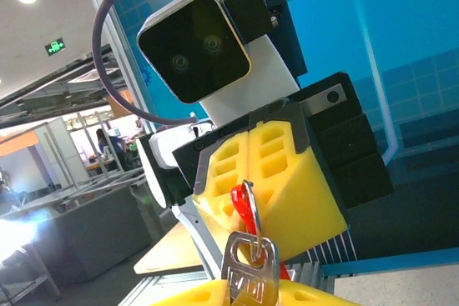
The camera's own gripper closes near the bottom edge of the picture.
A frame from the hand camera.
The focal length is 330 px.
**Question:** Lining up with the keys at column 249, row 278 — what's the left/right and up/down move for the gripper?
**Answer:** 0.000 m to the left; 0.004 m up.

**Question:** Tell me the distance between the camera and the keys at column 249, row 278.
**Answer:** 0.093 m.

